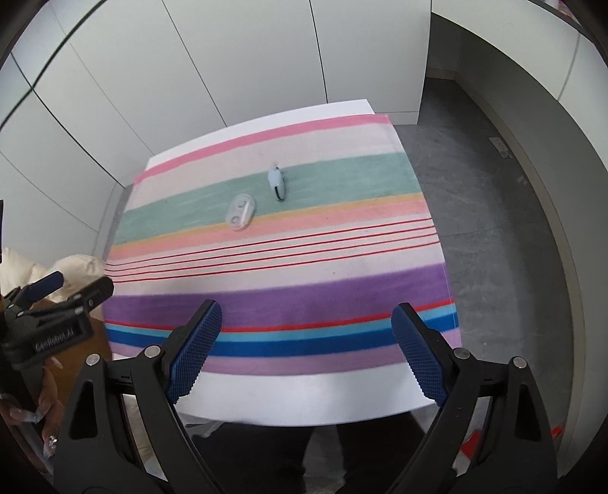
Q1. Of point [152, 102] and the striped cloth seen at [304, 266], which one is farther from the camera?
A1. Point [152, 102] is the more distant one.

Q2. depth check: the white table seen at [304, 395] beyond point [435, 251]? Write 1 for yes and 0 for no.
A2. 0

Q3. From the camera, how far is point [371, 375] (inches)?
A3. Looks like 8.8 inches.

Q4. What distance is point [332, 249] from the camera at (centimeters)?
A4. Depth: 29.2 centimeters.

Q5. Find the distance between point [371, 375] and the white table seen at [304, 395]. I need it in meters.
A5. Around 0.080 meters, point to point.

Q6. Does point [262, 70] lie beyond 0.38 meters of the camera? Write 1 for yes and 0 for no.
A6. 1

